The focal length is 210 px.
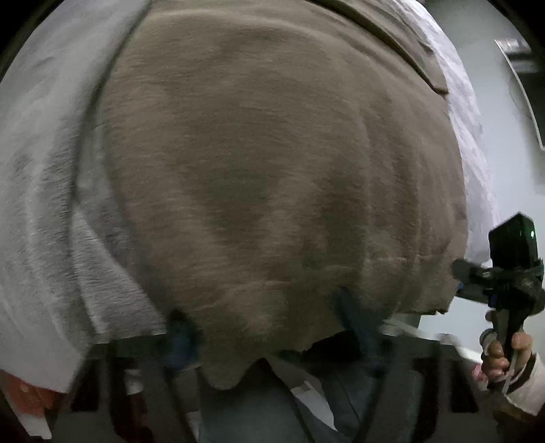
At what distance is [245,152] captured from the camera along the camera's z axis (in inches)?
4.14

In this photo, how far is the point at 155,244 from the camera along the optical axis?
0.091 metres

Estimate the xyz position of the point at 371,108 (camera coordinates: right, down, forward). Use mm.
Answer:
(83, -105, 141)

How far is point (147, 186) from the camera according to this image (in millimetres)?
88

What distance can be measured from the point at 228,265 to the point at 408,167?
0.580 ft

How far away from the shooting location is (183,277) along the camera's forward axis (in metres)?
0.096

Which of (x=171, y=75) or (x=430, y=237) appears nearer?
(x=171, y=75)

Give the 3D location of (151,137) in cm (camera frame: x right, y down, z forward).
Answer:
(-6.2, -4.8, 8.6)

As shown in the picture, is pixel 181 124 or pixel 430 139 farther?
pixel 430 139

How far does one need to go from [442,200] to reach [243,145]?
240 mm

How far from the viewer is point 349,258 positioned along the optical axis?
0.442 feet

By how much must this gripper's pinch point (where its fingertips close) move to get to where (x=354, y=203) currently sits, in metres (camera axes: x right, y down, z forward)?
(0.054, -0.054, 0.002)

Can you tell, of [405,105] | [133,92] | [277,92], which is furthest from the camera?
[405,105]

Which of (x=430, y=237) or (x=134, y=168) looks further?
(x=430, y=237)

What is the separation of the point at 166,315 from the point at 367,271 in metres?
0.134

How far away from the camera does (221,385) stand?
0.104 m

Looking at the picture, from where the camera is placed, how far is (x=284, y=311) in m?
0.119

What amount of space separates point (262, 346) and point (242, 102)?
14.3 centimetres

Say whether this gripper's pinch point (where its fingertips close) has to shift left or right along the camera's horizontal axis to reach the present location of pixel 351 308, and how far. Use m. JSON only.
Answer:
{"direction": "right", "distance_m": 0.046}

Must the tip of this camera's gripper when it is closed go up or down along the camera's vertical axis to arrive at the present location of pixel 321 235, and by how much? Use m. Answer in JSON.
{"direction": "up", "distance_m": 0.033}

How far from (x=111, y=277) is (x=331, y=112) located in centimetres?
16.6

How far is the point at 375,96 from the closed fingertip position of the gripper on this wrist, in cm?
18.4

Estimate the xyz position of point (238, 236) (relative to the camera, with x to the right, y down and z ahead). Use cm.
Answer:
(-1.8, 0.2, 10.8)

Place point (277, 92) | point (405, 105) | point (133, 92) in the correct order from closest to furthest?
point (133, 92) → point (277, 92) → point (405, 105)

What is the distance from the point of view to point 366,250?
141 mm

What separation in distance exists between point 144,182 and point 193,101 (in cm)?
5.0

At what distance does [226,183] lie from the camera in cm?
10.3
